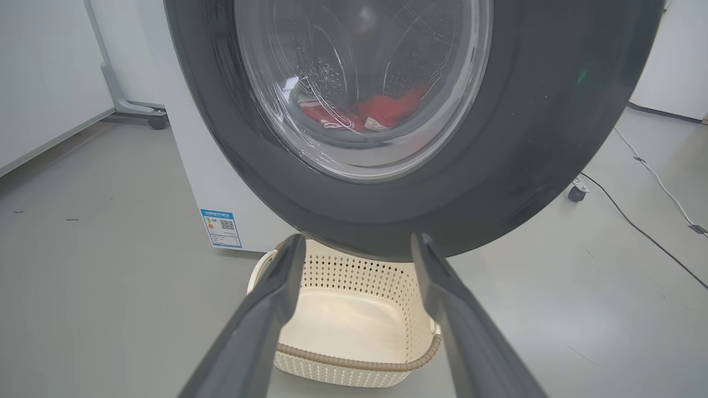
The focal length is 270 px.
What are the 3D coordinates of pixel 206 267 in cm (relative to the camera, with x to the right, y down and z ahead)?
(-29.8, 11.5, 54.0)

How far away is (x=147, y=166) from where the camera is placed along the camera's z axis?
71.2cm

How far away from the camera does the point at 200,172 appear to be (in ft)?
1.346

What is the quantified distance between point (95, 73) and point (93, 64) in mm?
24

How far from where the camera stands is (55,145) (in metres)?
0.680

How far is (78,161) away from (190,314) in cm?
56.2

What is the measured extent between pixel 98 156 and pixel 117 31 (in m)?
0.348

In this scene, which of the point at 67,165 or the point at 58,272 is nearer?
the point at 58,272

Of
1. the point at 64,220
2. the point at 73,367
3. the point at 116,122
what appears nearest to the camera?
the point at 73,367

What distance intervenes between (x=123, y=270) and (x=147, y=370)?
0.664 feet

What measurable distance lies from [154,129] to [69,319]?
0.637 meters

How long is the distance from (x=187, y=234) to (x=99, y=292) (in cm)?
18.0

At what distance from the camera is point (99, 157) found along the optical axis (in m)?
0.693

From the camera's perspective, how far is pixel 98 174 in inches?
25.56

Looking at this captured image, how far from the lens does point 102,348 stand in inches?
15.57

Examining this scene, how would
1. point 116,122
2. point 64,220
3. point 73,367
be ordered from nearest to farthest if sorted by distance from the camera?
point 73,367 < point 64,220 < point 116,122

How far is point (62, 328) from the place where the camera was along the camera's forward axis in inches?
15.70

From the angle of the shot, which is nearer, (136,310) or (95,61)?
(136,310)

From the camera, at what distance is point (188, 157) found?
0.393m

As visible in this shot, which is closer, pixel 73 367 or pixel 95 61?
pixel 73 367

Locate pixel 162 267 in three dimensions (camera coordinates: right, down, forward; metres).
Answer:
(-0.374, 0.111, 0.518)

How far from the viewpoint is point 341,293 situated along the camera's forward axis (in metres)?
0.531

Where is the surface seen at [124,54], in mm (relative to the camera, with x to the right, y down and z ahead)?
(-662, -447, 743)
